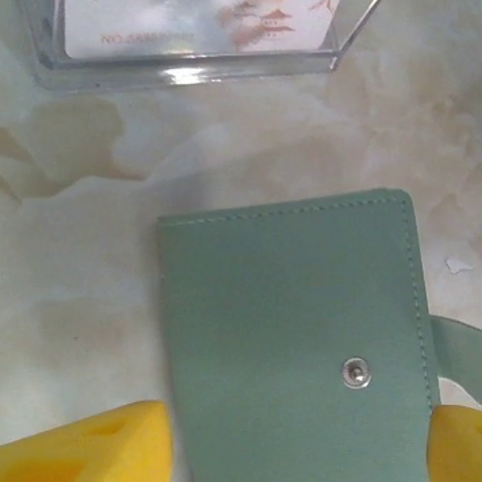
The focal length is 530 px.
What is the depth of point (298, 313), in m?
0.154
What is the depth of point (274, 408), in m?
0.153
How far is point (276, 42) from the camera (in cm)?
17.5
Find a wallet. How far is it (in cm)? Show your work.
Location: (297, 322)
Edge pixels: (173, 397), (435, 363)
Size in the image = sqrt((435 - 173)^2 + (397 - 363)^2) = 264 px
Actual size: about 7.7 cm
Depth = focal length * actual size / size in the image = 530 * 7.7 / 264 = 15.5 cm
